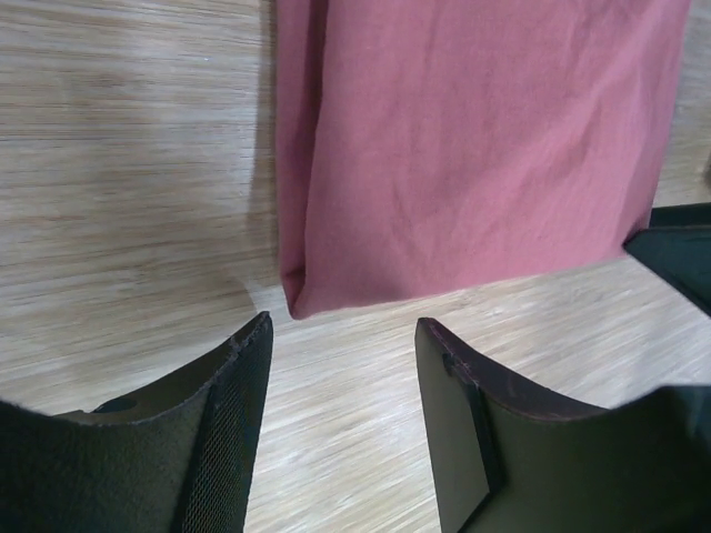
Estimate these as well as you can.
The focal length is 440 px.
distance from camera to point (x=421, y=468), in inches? 10.1 in
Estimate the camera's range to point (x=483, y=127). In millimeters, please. 148 mm
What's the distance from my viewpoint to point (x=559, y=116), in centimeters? 16.5 cm
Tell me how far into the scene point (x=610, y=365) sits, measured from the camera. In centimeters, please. 36.2 cm
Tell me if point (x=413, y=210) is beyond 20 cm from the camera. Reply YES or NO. NO
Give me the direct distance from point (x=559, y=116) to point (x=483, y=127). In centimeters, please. 3.9 cm
